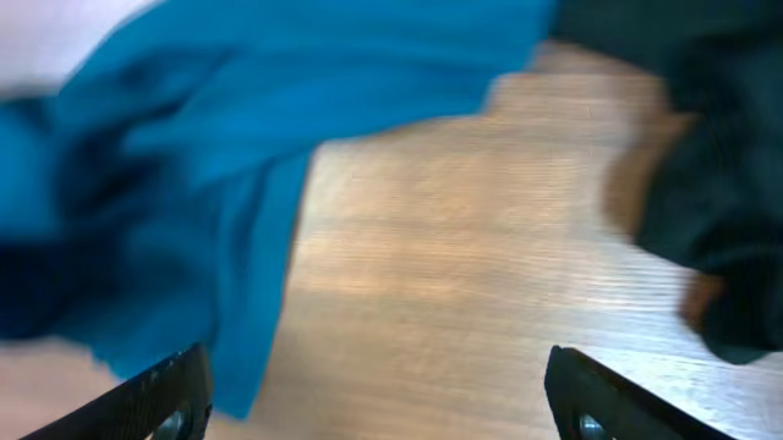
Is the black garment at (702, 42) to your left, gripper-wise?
no
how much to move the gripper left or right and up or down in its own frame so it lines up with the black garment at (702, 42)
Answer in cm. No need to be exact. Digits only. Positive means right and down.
[15, -7]
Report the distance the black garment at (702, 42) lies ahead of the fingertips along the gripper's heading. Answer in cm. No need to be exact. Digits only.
13
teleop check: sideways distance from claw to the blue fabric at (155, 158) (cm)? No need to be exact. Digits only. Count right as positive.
-17
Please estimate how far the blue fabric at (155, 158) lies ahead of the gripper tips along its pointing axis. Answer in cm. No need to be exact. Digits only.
21
